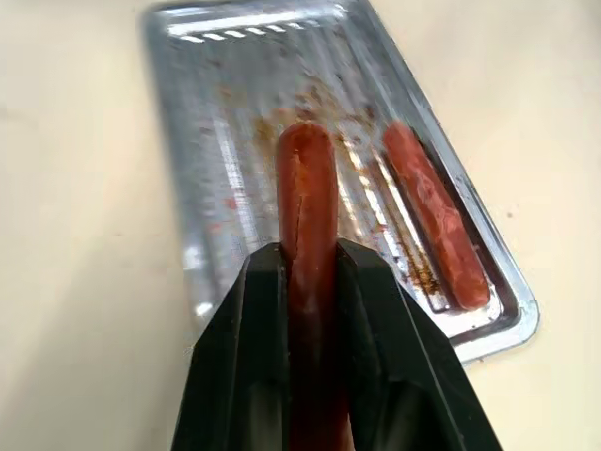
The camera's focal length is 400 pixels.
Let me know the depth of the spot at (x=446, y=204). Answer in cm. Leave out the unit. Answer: 17.6
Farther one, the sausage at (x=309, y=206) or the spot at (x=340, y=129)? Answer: spot at (x=340, y=129)
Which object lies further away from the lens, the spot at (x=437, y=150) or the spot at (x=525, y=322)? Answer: spot at (x=437, y=150)
